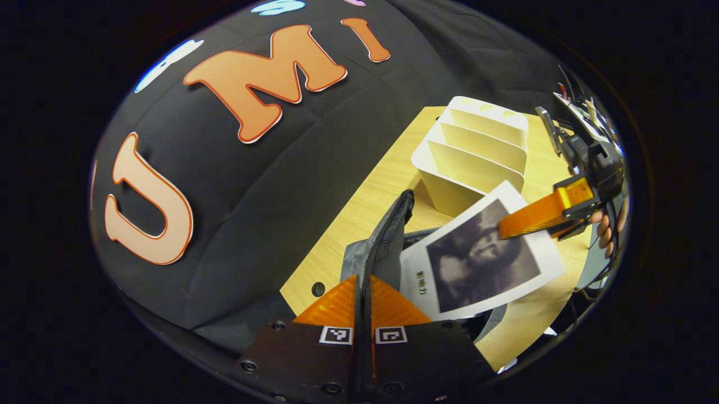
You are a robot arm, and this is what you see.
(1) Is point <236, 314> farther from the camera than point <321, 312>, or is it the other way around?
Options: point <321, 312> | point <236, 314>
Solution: point <236, 314>
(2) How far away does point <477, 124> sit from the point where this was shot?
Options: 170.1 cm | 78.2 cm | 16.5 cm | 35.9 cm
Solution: 35.9 cm
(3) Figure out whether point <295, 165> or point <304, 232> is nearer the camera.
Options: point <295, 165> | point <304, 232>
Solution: point <295, 165>
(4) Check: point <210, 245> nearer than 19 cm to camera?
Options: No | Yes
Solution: No
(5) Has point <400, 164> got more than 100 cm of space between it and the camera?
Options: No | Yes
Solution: No
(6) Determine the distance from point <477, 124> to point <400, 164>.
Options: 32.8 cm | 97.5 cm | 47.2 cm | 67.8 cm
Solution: 32.8 cm
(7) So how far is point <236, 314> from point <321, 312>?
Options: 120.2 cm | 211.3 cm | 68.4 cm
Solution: 68.4 cm
